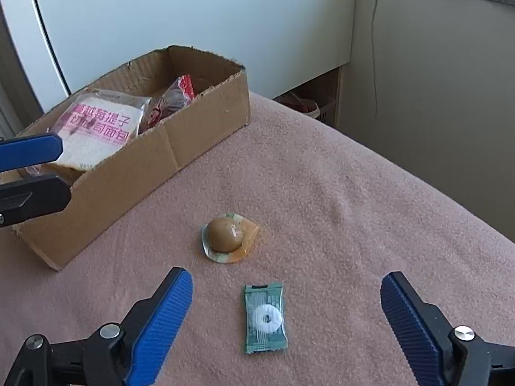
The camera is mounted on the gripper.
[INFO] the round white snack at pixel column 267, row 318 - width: 18 mm
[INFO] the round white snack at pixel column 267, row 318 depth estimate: 164 mm
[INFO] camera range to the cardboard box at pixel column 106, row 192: 193 mm
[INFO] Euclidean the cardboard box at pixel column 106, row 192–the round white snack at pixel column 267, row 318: 152 mm
